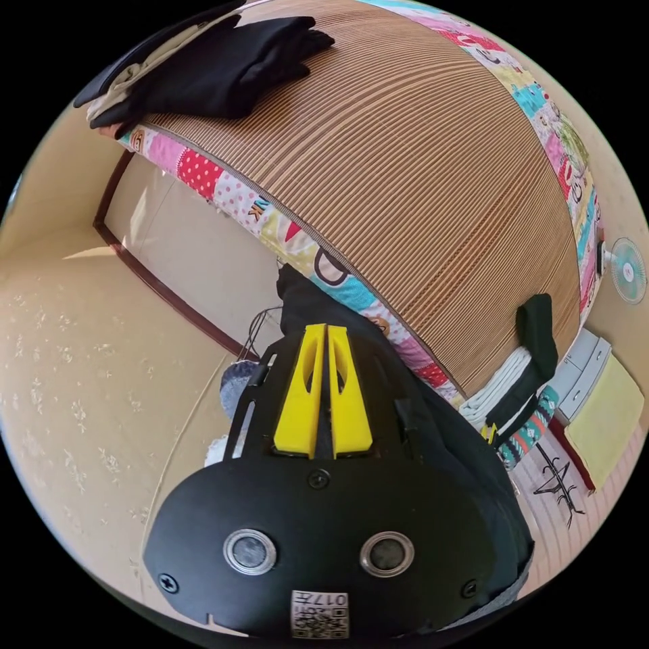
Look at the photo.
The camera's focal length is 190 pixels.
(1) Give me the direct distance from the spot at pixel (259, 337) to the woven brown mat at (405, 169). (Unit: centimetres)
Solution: Approximately 102.7 cm.
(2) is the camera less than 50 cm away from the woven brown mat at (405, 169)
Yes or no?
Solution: Yes
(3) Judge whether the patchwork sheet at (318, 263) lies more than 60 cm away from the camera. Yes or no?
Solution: No
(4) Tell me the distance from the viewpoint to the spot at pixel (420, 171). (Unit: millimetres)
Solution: It's 231 mm away.
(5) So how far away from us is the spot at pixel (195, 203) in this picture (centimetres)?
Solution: Roughly 68.7 cm.
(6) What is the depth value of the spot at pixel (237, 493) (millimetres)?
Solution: About 40 mm from the camera.
